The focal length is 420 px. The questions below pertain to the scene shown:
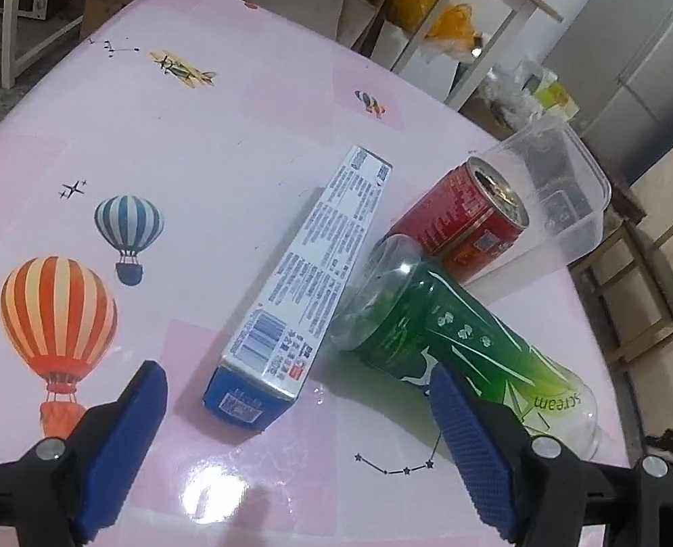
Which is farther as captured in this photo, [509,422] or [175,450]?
[175,450]

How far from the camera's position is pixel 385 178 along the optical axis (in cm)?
29.5

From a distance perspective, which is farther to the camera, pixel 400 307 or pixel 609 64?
pixel 609 64

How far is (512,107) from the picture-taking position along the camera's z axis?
4.991 feet

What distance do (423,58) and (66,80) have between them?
63.66 inches

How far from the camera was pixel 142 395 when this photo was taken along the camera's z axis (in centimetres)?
9.2

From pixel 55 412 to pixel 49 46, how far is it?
1350 mm

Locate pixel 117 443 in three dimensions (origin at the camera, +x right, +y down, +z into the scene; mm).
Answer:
(-46, 37, 75)

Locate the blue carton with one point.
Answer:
[304,290]

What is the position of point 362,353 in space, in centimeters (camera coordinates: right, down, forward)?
(1.4, 4.2, 21.9)

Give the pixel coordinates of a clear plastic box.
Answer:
(561, 182)

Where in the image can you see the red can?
(460, 222)

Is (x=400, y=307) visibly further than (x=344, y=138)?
No

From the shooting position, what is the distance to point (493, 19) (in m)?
1.823

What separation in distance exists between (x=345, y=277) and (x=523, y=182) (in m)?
0.163

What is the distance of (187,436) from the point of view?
0.569ft

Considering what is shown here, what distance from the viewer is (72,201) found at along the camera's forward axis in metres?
0.209

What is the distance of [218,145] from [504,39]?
751 millimetres

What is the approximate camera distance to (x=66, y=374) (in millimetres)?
158

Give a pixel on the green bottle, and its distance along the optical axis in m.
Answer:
(460, 343), 0.209 m

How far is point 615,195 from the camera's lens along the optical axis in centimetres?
128.9
